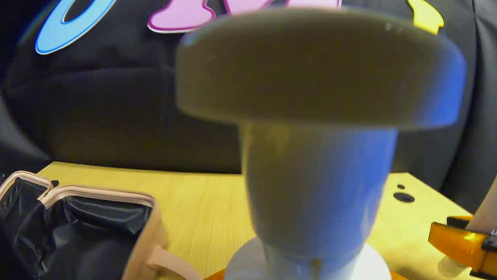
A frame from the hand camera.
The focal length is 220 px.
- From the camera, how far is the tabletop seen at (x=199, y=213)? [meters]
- 0.352 meters.
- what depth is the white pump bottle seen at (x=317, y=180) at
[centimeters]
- 4.0 centimeters.
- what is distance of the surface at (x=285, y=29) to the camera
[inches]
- 1.3 inches.
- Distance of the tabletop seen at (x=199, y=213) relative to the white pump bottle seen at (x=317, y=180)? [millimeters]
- 354 millimeters.
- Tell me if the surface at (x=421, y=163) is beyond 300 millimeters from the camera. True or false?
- True.
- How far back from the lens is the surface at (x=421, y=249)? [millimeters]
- 222 millimeters.
